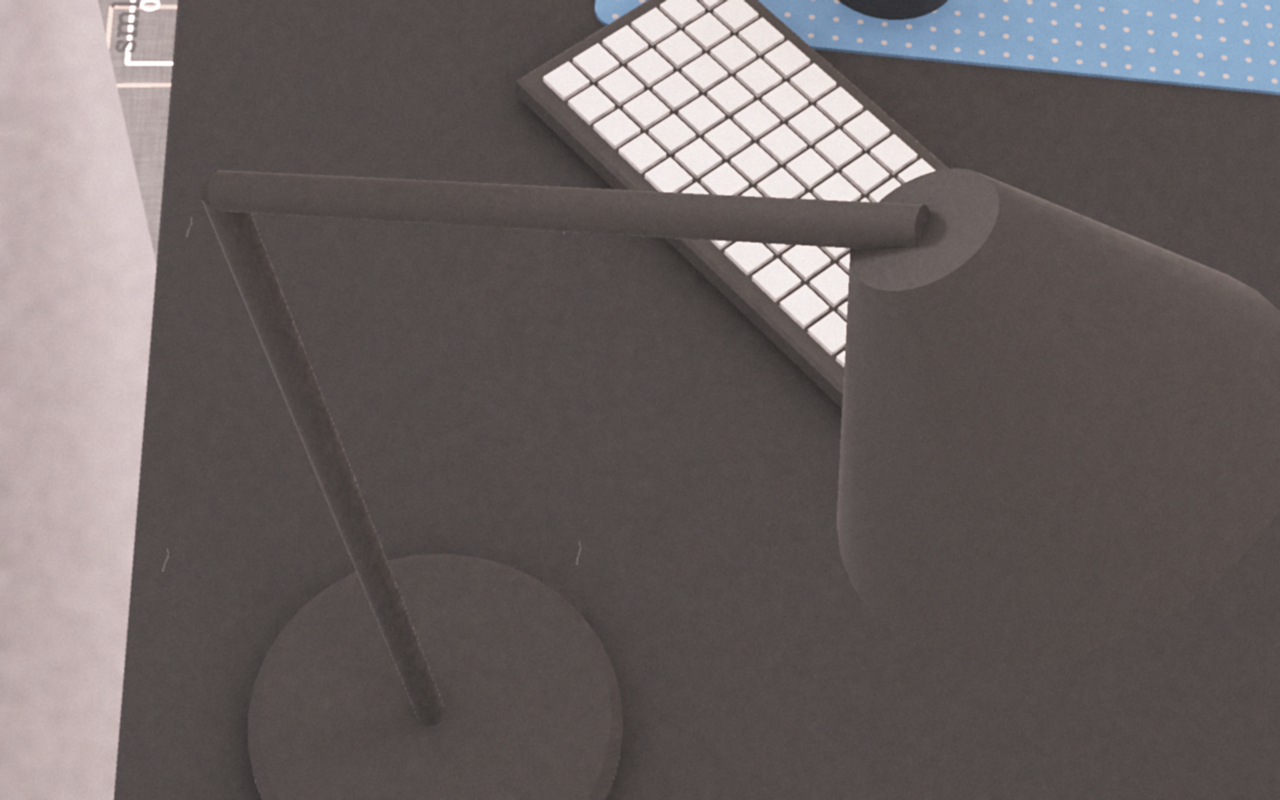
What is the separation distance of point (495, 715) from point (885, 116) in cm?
37.0

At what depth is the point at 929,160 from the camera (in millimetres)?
1075

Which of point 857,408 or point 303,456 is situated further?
point 303,456

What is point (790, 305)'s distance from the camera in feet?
3.351

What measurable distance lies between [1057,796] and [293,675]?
1.048ft

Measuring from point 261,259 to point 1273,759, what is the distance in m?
0.505

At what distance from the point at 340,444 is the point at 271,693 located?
0.196m

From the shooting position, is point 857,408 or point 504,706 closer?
point 857,408

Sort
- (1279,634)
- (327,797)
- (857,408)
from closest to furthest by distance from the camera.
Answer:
1. (857,408)
2. (327,797)
3. (1279,634)

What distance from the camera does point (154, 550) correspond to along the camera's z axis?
3.142 feet

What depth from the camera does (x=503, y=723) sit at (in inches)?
35.62

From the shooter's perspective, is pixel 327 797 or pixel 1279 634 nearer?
pixel 327 797

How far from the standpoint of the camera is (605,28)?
110.8 centimetres

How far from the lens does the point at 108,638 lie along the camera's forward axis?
162.6cm

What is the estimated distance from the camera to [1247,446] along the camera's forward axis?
0.549 meters

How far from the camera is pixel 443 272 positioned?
41.08 inches

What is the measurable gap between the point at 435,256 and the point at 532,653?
0.220 metres

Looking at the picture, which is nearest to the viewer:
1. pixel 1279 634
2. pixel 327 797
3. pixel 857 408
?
pixel 857 408

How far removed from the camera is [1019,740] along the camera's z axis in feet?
3.062

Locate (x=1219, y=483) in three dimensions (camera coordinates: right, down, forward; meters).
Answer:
(0.142, 0.020, 0.545)

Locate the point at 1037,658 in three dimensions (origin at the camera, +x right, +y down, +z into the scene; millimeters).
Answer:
(100, 65, 558)

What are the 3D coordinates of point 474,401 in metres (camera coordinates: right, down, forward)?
(-0.075, 0.001, 1.007)

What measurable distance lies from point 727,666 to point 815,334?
0.165 meters
